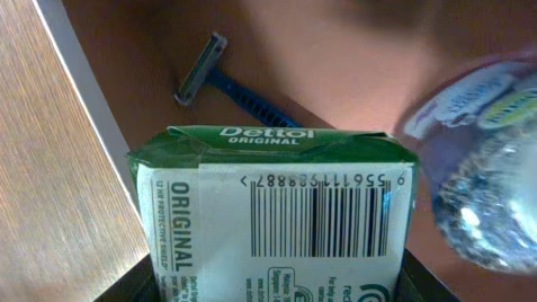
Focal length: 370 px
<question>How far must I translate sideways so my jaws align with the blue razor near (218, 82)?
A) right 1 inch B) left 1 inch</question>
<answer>B) left 1 inch</answer>
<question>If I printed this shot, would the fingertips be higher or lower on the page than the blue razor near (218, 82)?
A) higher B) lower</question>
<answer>B) lower</answer>
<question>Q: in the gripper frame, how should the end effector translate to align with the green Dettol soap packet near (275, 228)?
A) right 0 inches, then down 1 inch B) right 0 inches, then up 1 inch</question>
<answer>B) right 0 inches, then up 1 inch</answer>
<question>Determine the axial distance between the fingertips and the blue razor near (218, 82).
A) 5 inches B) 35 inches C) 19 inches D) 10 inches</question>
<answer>A) 5 inches</answer>
